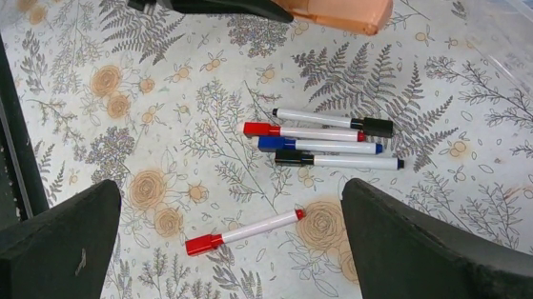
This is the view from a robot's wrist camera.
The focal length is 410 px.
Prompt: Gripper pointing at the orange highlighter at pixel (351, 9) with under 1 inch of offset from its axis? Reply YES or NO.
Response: NO

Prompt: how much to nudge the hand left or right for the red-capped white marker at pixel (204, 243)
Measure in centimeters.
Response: left 2.4 centimeters

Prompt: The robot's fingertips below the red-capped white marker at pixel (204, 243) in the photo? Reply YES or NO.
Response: NO

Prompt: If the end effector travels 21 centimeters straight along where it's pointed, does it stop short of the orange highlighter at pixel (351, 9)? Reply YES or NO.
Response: NO

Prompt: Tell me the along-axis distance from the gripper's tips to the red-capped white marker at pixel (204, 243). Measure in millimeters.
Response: approximately 76 millimeters

